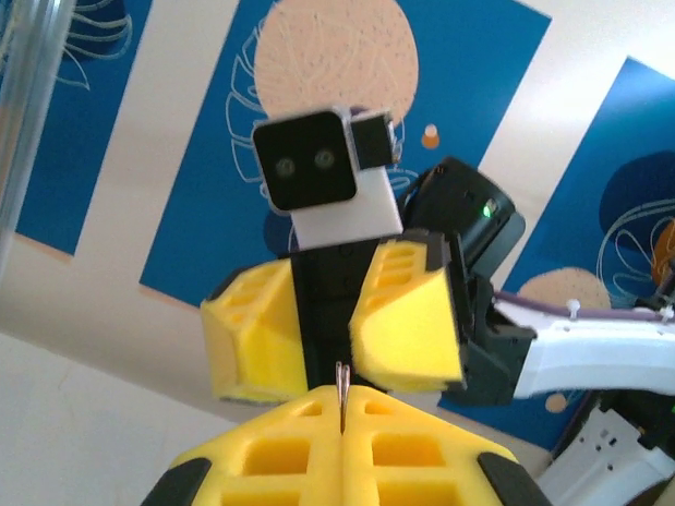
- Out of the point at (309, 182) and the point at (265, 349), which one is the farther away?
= point at (309, 182)
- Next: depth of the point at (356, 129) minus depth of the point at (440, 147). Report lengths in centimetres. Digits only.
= -46.0
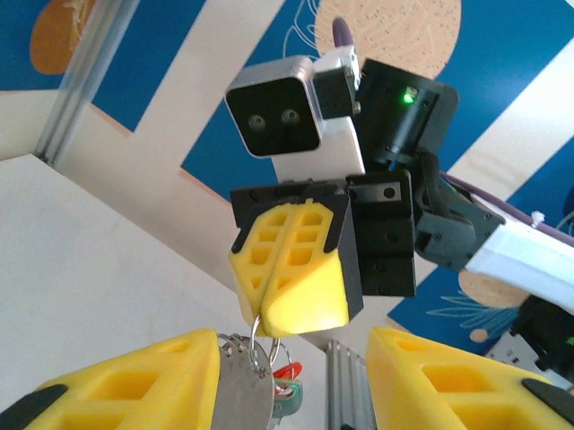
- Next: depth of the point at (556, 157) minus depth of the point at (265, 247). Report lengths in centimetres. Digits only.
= 47.5
